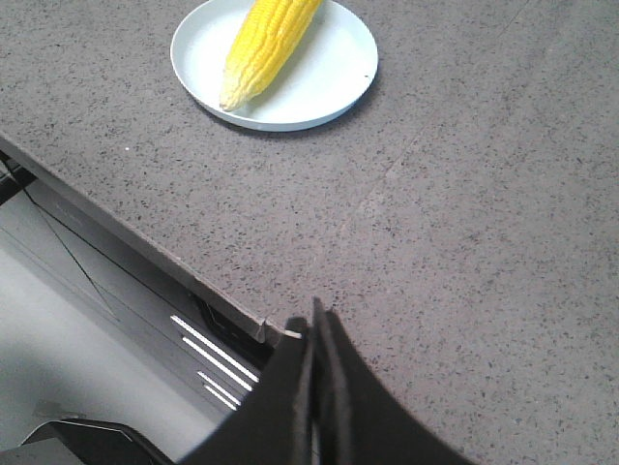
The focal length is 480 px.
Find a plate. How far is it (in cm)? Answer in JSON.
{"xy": [329, 81], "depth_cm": 43.4}
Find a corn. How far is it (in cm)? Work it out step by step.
Pixel: (263, 46)
Edge pixels: (236, 34), (285, 61)
Apparent span = sqrt((285 - 236)^2 + (61 - 34)^2) = 56 px
Real span: about 4.5 cm
Distance from the camera = focal length * real span / apparent span = 480 * 4.5 / 56 = 38.6 cm
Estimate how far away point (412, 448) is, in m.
0.06
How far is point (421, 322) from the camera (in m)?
0.32
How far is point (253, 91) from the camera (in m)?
0.39
